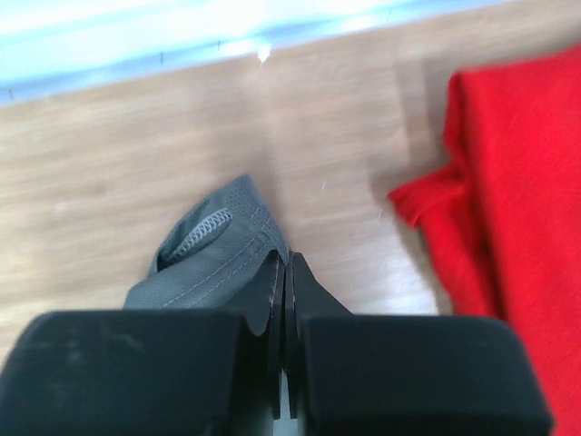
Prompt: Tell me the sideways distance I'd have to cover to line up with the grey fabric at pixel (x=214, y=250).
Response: 32 millimeters to the left

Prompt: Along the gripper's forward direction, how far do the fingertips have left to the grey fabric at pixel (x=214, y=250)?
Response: 8 millimeters

